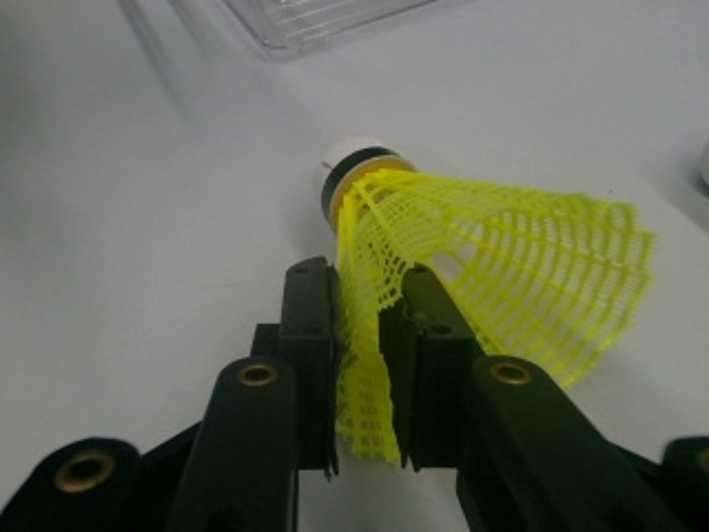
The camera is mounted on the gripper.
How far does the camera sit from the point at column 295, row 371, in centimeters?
7
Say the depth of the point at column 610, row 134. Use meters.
0.17
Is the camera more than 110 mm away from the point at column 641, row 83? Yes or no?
Yes
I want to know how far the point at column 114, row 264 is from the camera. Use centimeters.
13
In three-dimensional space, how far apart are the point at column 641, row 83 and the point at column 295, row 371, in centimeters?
18
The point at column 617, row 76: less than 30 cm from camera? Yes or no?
Yes
